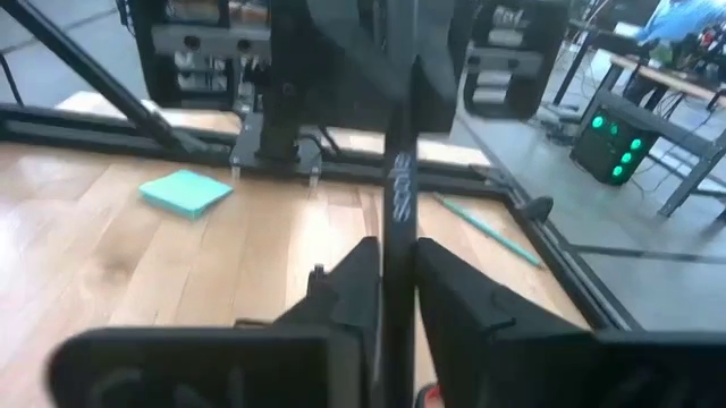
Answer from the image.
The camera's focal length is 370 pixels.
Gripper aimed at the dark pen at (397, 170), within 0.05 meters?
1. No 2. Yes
2.
